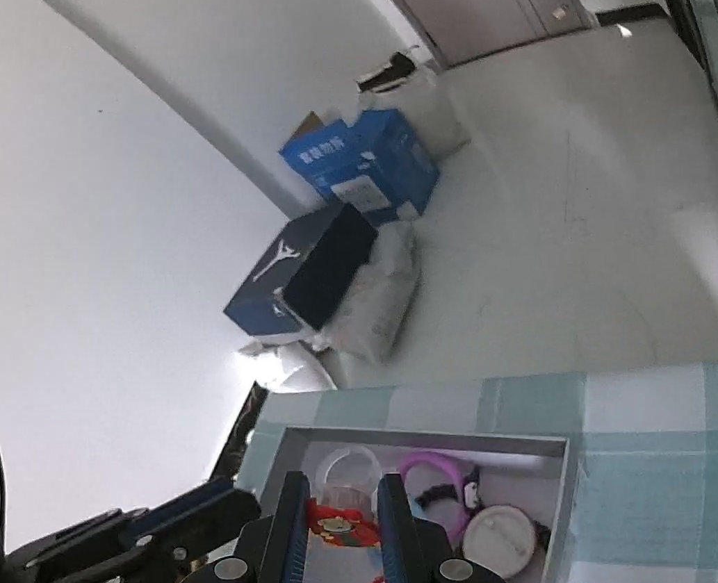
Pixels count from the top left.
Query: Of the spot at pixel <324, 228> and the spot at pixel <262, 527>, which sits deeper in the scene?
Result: The spot at pixel <324, 228>.
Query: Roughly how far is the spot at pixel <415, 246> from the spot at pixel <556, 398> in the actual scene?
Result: Approximately 96.5 centimeters.
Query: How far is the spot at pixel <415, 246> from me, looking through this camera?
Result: Approximately 117.5 centimeters.
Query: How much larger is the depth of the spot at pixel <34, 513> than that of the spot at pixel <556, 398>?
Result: Approximately 40.2 centimeters.
